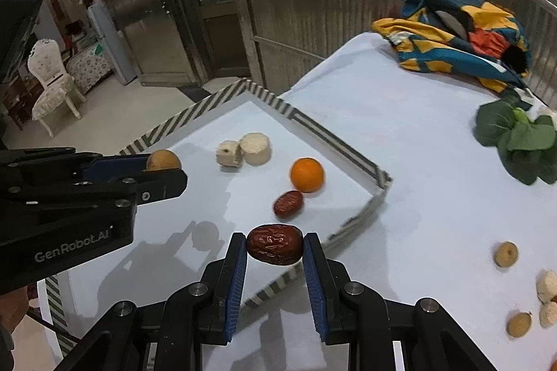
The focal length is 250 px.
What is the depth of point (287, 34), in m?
0.840
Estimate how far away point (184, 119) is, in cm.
29.1
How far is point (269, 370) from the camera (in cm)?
14.5
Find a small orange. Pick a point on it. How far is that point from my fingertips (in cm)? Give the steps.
Where the fingertips would meet: at (271, 247), depth ≈ 12.9 cm
Small orange: at (307, 172), depth ≈ 21.7 cm
Ahead = object depth - fingertip depth = 21.7 - 12.9 = 8.8 cm
Right of the fingertips ≈ 3.2 cm
Down from the fingertips ≈ -4.1 cm
Total distance = √(ahead² + right² + down²) = √(8.8² + 3.2² + (-4.1)²) = 10.2 cm
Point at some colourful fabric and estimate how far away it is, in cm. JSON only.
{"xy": [425, 41], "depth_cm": 29.6}
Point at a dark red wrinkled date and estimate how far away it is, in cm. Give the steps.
Position in the image: (271, 244)
Edges: (275, 224), (275, 264)
Span in pixels = 264 - 224 = 40 px
Real span ≈ 1.9 cm
Depth = focal length · real span / span in pixels = 250 · 1.9 / 40 = 11.9 cm
